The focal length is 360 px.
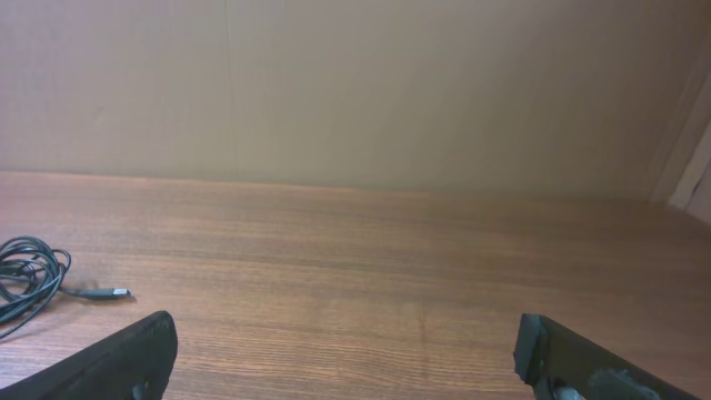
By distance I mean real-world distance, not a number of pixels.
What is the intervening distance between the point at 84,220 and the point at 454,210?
21.54 inches

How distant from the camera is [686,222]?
1.851 ft

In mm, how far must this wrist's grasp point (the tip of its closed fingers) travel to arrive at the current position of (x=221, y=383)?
243

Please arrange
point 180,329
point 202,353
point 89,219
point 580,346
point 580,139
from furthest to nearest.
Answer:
point 580,139 → point 89,219 → point 180,329 → point 202,353 → point 580,346

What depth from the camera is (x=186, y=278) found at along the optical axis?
400 mm

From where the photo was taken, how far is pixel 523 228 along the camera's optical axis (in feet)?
1.742

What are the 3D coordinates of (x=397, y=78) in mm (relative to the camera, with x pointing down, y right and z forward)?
(-193, 72, 574)

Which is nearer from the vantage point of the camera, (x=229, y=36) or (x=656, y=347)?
(x=656, y=347)

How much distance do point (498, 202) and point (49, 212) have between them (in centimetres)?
69.4

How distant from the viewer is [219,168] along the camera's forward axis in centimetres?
64.9

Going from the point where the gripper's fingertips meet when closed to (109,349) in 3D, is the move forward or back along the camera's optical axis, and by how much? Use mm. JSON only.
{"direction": "back", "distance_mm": 25}

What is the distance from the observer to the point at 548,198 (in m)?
0.629

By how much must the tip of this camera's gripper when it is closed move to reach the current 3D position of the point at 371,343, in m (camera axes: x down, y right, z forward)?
(0.097, 0.018, 0.232)

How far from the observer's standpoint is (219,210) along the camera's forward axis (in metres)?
0.547

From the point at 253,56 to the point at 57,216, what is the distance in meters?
0.371

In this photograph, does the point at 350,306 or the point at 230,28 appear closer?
the point at 350,306

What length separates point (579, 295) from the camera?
0.399m

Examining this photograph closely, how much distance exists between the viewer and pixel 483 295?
1.289 feet

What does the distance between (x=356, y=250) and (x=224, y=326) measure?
0.184 metres

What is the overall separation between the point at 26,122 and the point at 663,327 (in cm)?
95.8

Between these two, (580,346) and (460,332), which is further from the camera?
(460,332)

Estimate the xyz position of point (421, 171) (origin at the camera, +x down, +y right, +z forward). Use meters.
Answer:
(-0.049, 0.123, 0.637)

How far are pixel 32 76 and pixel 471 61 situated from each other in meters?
0.714

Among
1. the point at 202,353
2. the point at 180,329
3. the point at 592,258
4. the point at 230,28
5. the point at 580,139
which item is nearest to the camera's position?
the point at 202,353

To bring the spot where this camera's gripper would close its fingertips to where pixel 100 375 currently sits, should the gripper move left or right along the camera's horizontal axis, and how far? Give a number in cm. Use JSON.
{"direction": "left", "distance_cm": 4.6}

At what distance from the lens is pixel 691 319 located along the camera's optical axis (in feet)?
1.210

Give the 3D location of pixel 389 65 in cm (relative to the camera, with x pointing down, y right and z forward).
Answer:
(-21.1, 5.9, 56.5)
